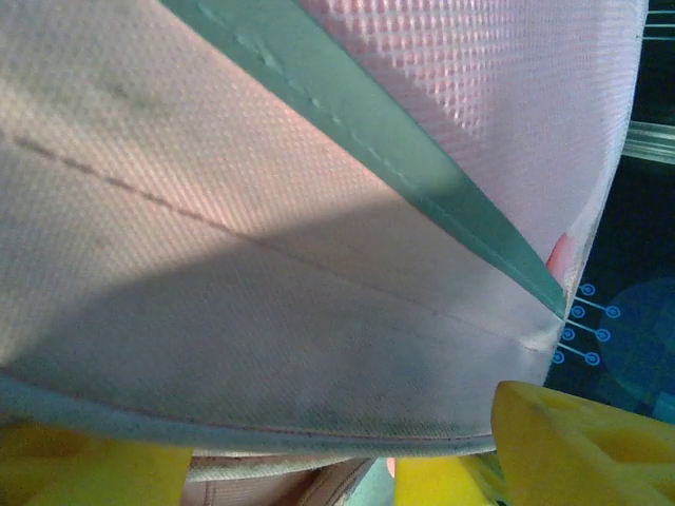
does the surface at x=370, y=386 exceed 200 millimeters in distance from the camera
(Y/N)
N

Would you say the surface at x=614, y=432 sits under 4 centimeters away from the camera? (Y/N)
N

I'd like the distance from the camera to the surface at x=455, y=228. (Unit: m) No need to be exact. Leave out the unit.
0.10

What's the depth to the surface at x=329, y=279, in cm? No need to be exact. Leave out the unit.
8

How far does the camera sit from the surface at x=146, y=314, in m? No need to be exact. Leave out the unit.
0.06

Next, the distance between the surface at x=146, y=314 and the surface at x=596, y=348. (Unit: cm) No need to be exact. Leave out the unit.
65

